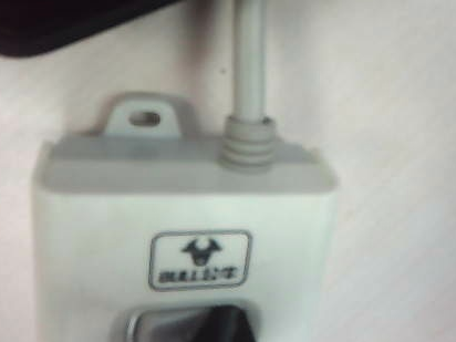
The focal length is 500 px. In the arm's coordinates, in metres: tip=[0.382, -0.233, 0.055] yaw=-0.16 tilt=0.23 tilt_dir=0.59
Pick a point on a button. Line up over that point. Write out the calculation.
Button: at (152, 337)
Going straight down, the gripper lands at: (225, 305)
Gap right in the image ≈ -0.015 m
Gap up in the image ≈ -0.003 m
Image right, in the arm's axes = (cos(yaw), sin(yaw)) = (cos(-0.16), sin(-0.16)) = (0.987, -0.159)
Image up, in the arm's axes = (-sin(yaw), cos(yaw)) = (0.159, 0.987)
Move = gap right × image right + gap up × image up = -0.015 × (0.987, -0.159) + (-0.003) × (0.159, 0.987) = (-0.015, -0.001) m
Target = tip + move = (0.382, -0.233) + (-0.015, -0.001) = (0.367, -0.234) m
Length of the move = √((-0.015)² + (-0.001)²) = 0.015 m
Lined up before moving (within 0.02 m)? 0.015 < 0.02, so yes
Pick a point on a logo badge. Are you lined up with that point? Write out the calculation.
Logo badge: at (200, 261)
Going straight down, the gripper lands at: (225, 305)
Gap right in the image ≈ -0.005 m
Gap up in the image ≈ 0.010 m
Image right, in the arm's axes = (cos(yaw), sin(yaw)) = (cos(-0.16), sin(-0.16)) = (0.987, -0.159)
Image up, in the arm's axes = (-sin(yaw), cos(yaw)) = (0.159, 0.987)
Move = gap right × image right + gap up × image up = -0.005 × (0.987, -0.159) + 0.010 × (0.159, 0.987) = (-0.003, 0.011) m
Target = tip + move = (0.382, -0.233) + (-0.003, 0.011) = (0.379, -0.222) m
Length of the move = √((-0.003)² + 0.011²) = 0.011 m
Lined up (within 0.02 m)? 0.011 < 0.02, so yes
